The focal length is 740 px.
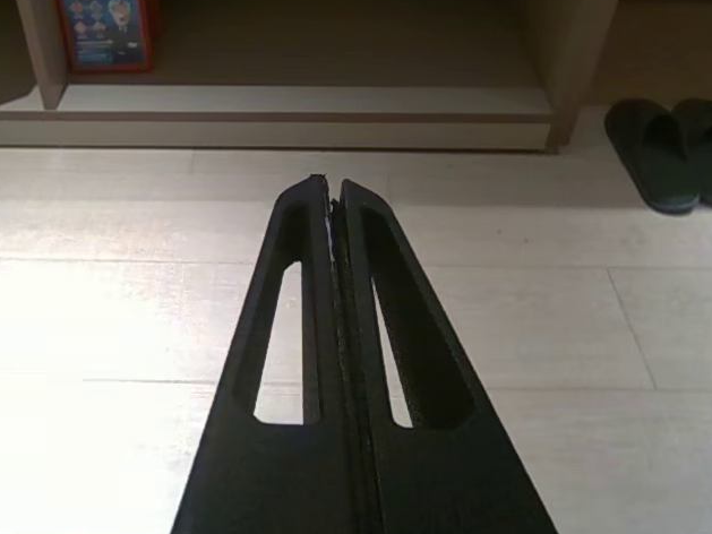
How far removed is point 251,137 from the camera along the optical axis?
115.3 cm

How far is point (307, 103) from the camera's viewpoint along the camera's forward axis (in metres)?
1.143

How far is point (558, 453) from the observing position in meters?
0.852

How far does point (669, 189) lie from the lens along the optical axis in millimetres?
1155

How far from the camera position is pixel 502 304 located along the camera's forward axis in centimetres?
99.6

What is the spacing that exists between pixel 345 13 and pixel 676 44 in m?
0.642

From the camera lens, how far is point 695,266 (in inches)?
42.18

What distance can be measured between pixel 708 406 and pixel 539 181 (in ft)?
1.352

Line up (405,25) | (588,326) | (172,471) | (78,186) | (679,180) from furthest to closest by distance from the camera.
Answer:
(405,25) > (679,180) > (78,186) > (588,326) > (172,471)

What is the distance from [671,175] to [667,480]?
1.686 feet

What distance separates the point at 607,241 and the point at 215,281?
55.6cm

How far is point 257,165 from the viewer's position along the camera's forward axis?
114.7cm

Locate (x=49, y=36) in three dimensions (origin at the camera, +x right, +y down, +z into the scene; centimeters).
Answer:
(-45.9, -34.7, 104.4)

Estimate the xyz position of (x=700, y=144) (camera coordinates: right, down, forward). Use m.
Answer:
(0.538, -0.197, 1.226)

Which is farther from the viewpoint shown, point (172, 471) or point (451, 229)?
point (451, 229)

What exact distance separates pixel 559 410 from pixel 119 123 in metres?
0.750

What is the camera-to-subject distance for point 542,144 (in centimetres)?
120.6

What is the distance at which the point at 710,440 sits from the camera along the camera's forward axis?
88.3 cm

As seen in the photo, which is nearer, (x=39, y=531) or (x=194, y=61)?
(x=39, y=531)

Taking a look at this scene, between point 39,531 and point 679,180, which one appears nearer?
point 39,531

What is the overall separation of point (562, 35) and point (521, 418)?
59.3 centimetres

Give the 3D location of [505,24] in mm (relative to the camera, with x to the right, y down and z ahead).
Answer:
(264, -438, 1342)

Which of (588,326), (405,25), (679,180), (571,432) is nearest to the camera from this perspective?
(571,432)
